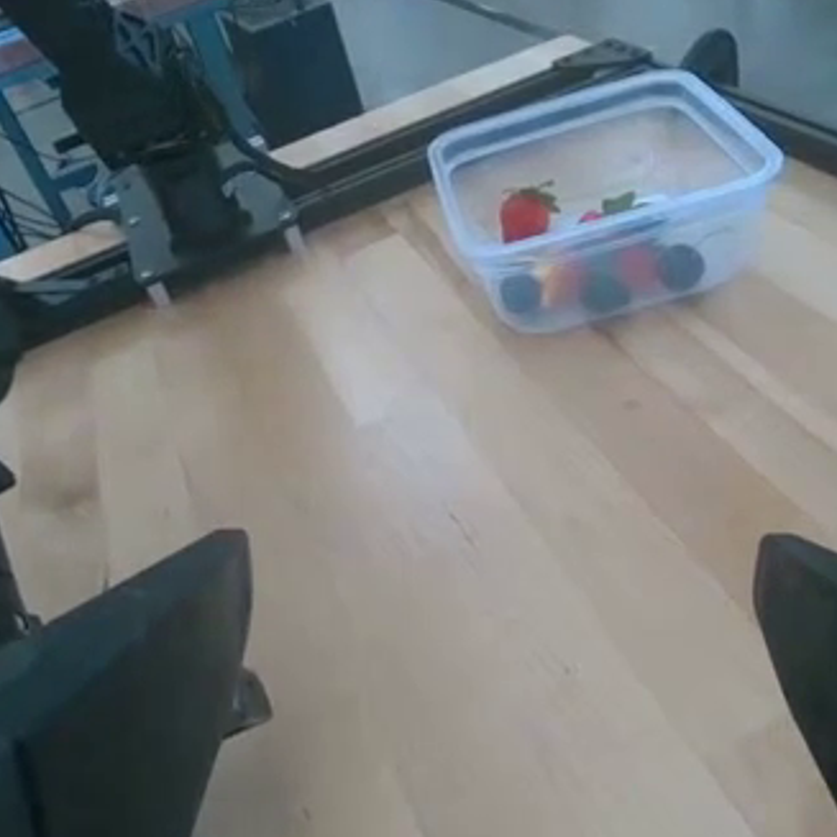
Operator: Robot, how far forward along the approach axis is the red strawberry at x=531, y=203 from your fingertips?
Options: 0.914 metres | 0.440 metres
Robot: 0.440 metres
Operator: Before grasping the red strawberry at x=531, y=203, what lateral and vertical alignment move is needed?
Options: left 0.047 metres, then up 0.013 metres | right 0.047 metres, then up 0.013 metres
Robot: right 0.047 metres, then up 0.013 metres
